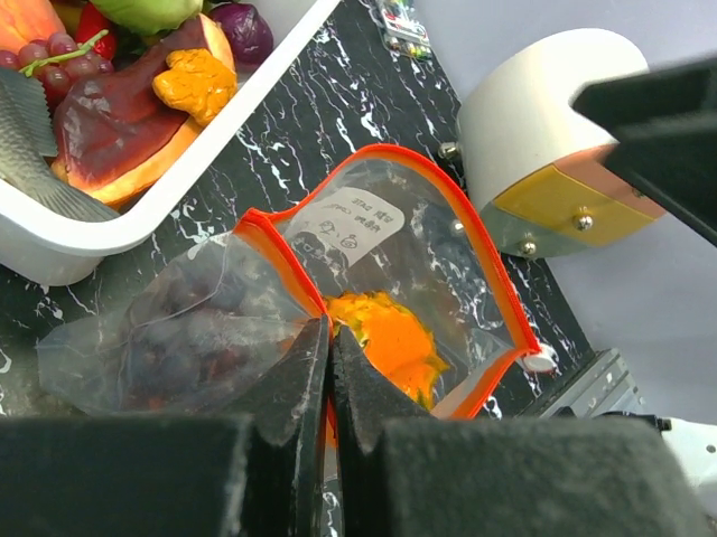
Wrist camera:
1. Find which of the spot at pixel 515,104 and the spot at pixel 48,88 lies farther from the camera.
The spot at pixel 515,104.
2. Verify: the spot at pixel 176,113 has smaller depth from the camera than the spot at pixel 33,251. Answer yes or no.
No.
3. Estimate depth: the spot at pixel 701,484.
446 mm.
